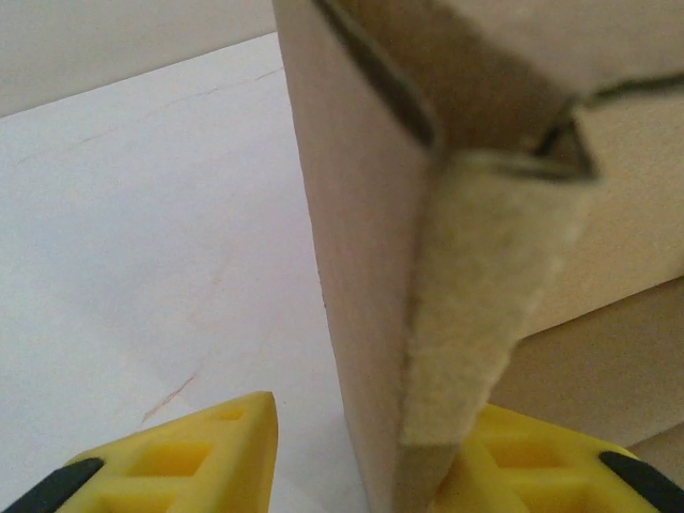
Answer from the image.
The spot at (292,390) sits 17.2 centimeters from the camera.
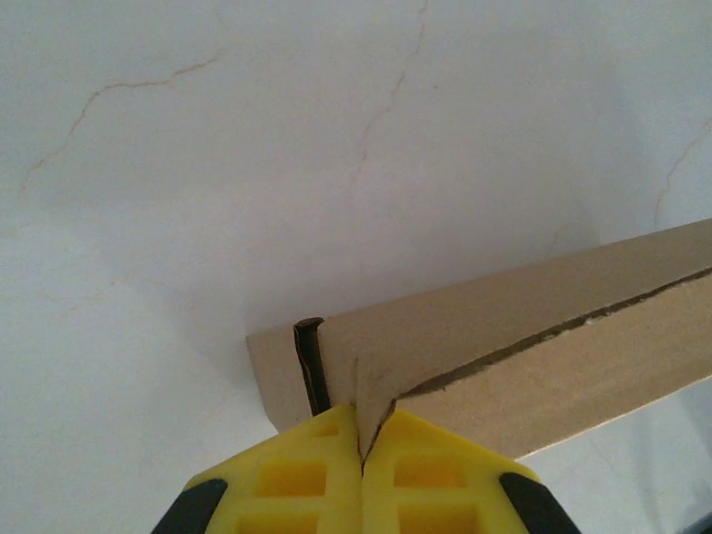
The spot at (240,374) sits 25.1 centimeters from the camera.
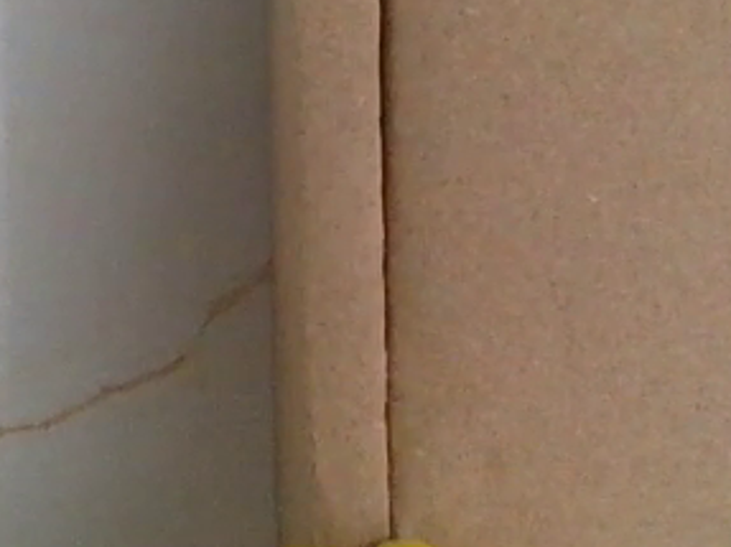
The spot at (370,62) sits 9.2 centimeters from the camera.
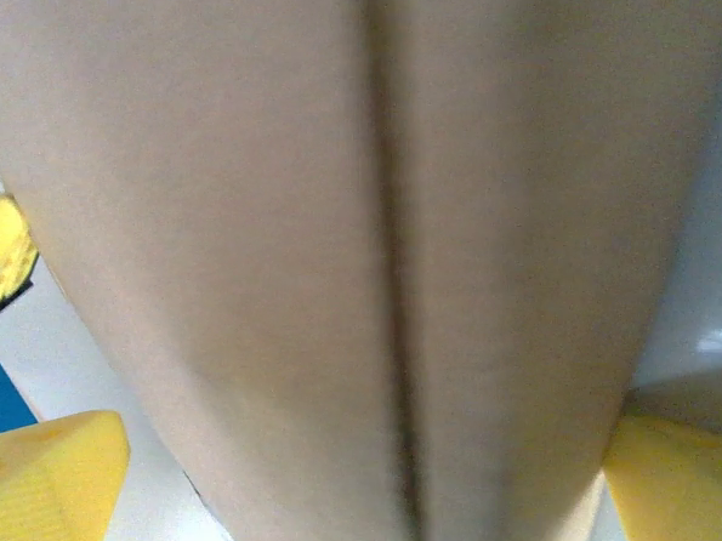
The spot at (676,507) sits 7.4 centimeters from the camera.
